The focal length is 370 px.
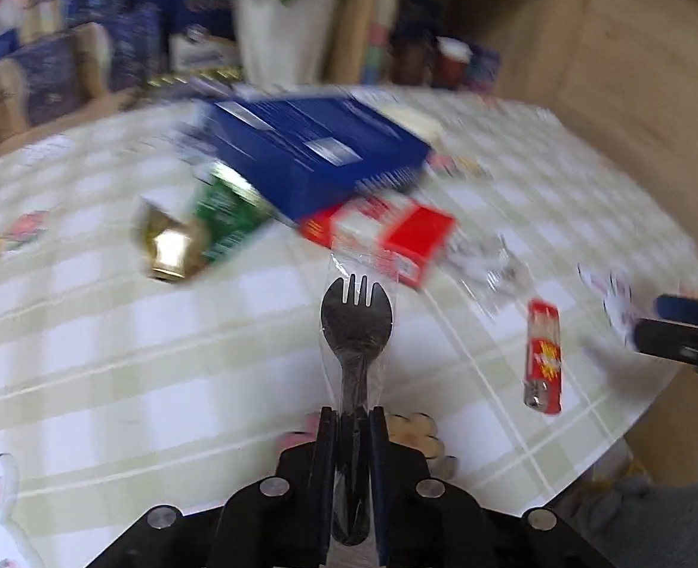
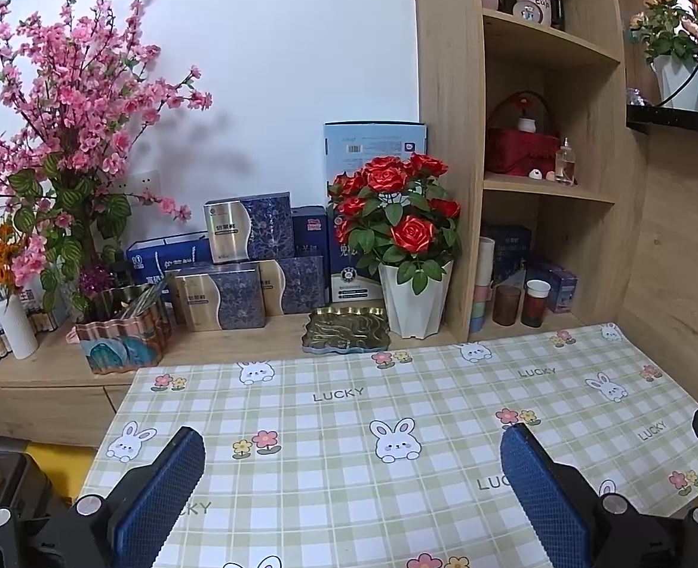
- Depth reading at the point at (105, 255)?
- roughly 36.5 inches
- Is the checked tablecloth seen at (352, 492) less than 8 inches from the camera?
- no
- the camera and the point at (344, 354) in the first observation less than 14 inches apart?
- yes
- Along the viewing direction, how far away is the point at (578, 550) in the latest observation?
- roughly 2.2 inches
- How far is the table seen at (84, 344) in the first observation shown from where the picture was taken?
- roughly 6.7 inches
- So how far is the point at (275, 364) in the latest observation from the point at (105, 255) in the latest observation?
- roughly 26.1 inches
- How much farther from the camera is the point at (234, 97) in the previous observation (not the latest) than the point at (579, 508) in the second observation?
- 8.0 inches
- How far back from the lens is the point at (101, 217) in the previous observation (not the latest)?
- roughly 9.6 inches
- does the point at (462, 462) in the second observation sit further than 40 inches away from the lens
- no
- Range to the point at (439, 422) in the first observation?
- roughly 6.7 inches
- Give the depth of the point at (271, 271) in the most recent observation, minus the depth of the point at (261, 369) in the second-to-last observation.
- 30.0 inches
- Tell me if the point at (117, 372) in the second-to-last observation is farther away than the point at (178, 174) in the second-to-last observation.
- no
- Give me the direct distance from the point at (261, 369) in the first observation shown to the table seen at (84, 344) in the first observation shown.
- roughly 4.3 inches
